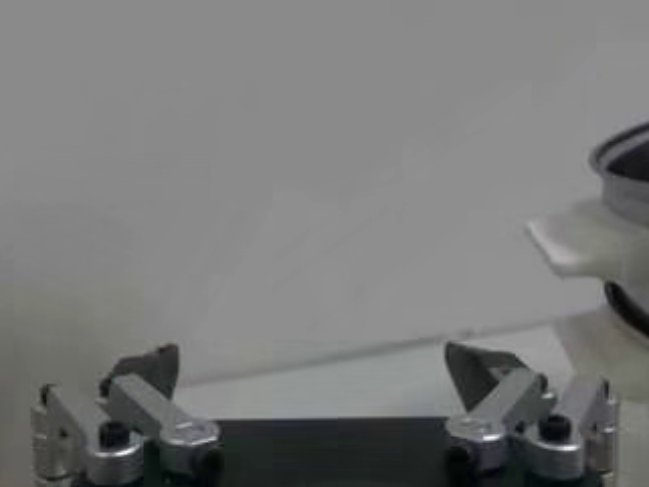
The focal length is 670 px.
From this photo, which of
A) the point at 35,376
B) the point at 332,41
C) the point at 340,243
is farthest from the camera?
the point at 35,376

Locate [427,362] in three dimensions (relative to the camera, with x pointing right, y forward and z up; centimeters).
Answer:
(10.1, 68.5, -11.8)

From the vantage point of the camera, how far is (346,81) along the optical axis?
0.668 metres

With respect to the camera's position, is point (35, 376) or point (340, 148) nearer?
point (340, 148)

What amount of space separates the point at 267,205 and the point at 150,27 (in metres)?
0.221

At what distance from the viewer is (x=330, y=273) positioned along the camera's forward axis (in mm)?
717

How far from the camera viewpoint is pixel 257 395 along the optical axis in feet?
2.259

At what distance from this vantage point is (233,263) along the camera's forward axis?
721 mm

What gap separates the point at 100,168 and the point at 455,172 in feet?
1.235

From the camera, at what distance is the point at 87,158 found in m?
0.703

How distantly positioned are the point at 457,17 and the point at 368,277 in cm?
27.7

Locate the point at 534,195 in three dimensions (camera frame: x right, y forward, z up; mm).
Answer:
(209, 684, 49)

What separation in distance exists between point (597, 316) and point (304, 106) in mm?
394

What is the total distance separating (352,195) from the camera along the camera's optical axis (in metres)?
0.695

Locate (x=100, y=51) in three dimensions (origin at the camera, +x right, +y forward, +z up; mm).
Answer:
(-237, 676, 202)

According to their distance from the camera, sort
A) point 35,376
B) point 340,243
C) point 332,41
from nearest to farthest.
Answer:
point 332,41 → point 340,243 → point 35,376

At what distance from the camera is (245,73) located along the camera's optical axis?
0.672m

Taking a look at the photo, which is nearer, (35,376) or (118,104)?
(118,104)

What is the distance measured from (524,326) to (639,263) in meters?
0.425

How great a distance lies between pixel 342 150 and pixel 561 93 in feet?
0.716

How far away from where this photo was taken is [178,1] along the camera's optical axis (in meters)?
0.659

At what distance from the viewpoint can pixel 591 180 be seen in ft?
2.221

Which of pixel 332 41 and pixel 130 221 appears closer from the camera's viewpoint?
pixel 332 41
